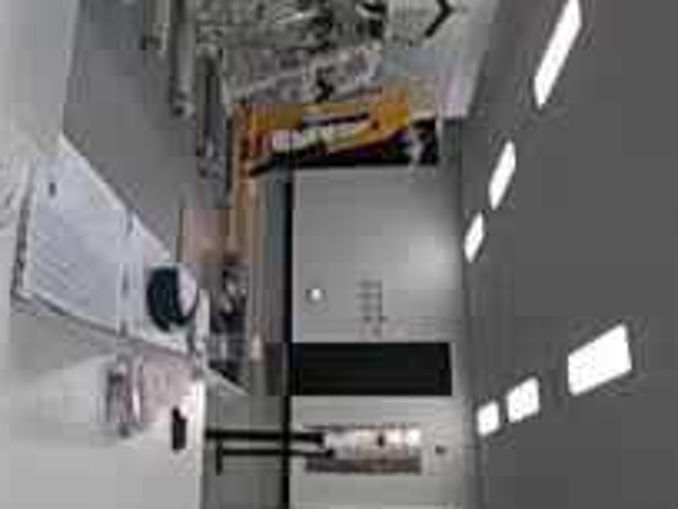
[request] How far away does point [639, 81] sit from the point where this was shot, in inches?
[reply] 167.2 in
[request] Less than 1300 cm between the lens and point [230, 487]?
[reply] Yes
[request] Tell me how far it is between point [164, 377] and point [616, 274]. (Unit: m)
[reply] 3.863 m
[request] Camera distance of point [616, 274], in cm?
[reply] 466.5 cm
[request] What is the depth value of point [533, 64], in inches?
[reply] 251.5 in
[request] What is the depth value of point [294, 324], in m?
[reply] 8.867 m
